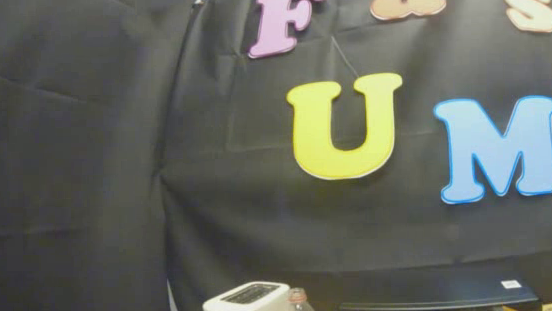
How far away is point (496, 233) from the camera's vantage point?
1.307 feet

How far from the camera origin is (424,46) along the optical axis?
488 millimetres

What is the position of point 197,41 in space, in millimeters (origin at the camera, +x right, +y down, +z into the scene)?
(-214, -303, 726)

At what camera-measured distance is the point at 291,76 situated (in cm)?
59.5

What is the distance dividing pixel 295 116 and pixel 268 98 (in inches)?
2.98

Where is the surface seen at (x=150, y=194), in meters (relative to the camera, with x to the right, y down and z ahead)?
(-0.281, 0.086, 0.656)

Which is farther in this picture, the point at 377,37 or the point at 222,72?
the point at 222,72

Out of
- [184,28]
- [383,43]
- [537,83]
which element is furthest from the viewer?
[184,28]

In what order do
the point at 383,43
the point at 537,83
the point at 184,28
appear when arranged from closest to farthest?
the point at 537,83 < the point at 383,43 < the point at 184,28

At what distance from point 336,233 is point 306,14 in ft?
1.594

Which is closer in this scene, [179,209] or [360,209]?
[360,209]

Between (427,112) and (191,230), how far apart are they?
1.745 ft

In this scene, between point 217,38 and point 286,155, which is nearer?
point 286,155

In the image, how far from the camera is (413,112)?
0.482 metres

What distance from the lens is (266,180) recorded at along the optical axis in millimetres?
587

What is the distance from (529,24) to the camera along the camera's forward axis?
1.315 feet

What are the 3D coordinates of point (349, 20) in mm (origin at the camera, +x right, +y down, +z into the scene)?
(119, -297, 561)

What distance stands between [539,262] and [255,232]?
50.8 centimetres

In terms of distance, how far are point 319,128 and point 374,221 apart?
0.203 metres

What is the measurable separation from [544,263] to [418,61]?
45.7cm

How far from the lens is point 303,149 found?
56.0 cm

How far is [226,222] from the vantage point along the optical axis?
2.023 ft

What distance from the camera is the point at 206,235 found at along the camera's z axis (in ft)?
2.087
